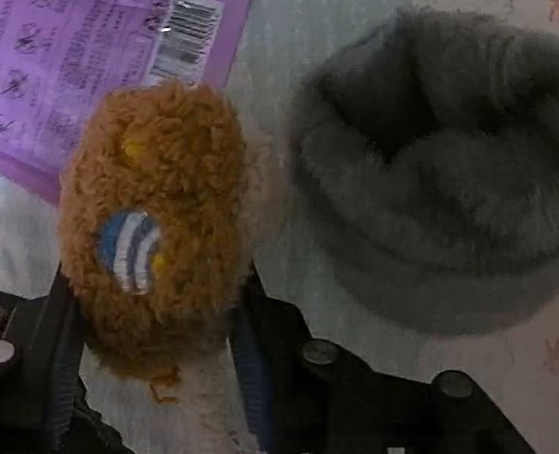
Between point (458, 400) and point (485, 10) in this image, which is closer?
point (458, 400)

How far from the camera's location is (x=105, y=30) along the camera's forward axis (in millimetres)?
145

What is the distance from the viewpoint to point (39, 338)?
83 mm

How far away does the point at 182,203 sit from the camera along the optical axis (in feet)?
0.299

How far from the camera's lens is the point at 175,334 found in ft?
0.318

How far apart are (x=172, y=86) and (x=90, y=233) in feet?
0.120

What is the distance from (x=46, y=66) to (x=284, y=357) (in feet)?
0.453

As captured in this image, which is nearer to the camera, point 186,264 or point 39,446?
point 39,446

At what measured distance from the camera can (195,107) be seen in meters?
0.094

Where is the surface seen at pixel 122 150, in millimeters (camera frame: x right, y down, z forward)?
(-32, -16, 91)

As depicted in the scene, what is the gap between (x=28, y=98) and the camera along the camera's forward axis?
15.5 cm

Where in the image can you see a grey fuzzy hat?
(456, 159)

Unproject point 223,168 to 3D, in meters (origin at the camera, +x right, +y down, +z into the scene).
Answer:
(-0.011, -0.012, 0.094)

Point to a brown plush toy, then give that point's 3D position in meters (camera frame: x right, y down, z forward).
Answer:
(160, 212), at (-0.023, -0.003, 0.090)

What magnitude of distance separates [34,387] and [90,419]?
76 millimetres

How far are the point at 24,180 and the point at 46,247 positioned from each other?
2.8 centimetres

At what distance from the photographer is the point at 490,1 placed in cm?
12.2

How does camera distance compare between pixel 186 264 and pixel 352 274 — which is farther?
pixel 352 274

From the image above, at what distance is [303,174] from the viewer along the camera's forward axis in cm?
14.0
